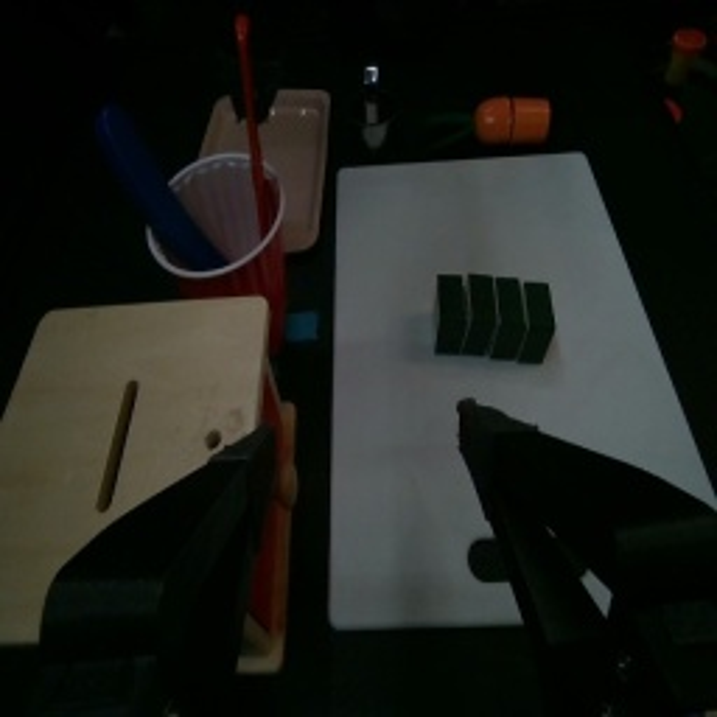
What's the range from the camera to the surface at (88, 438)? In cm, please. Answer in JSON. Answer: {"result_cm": 22.9}
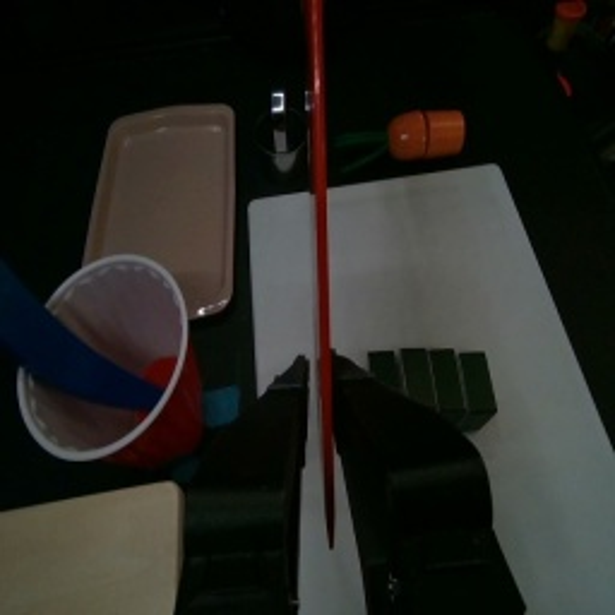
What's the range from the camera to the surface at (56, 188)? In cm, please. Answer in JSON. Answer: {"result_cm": 40.7}
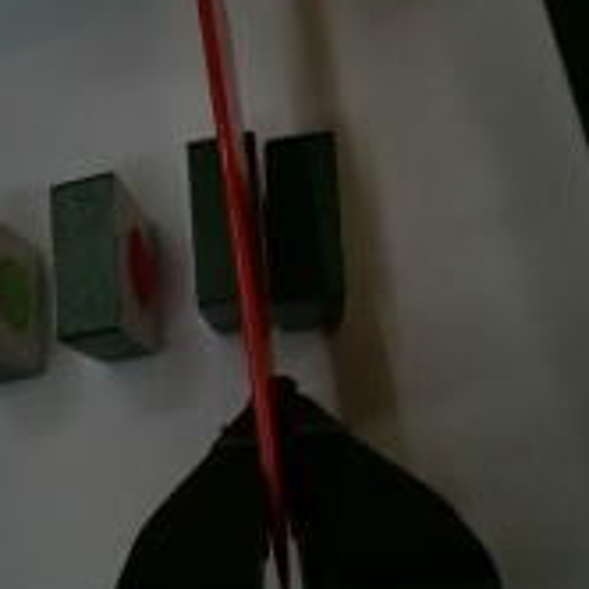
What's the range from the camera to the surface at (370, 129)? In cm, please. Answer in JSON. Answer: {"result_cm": 18.5}
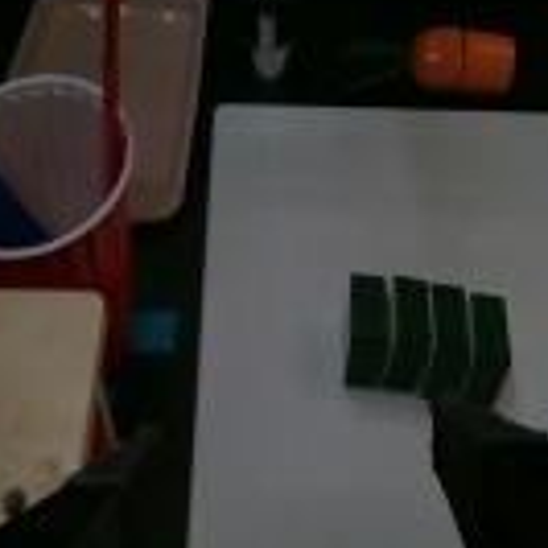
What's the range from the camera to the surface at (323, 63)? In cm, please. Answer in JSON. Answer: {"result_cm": 50.8}
